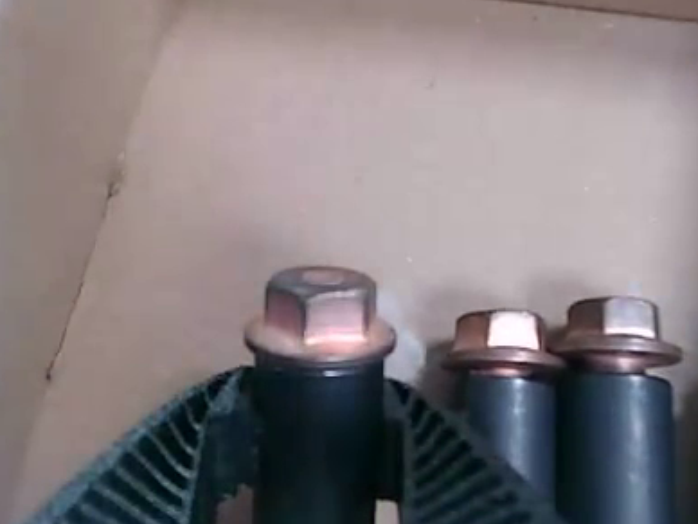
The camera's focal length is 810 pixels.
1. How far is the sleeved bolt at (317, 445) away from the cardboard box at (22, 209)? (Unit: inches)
approx 2.9 in
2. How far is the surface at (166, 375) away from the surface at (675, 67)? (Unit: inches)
approx 4.7 in
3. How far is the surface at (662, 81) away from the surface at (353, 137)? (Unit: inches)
approx 2.5 in
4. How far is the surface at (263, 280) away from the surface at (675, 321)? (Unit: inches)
approx 3.1 in
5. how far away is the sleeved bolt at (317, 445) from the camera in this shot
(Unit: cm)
Depth: 11.8 cm.
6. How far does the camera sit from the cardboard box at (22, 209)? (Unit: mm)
149 mm, roughly.
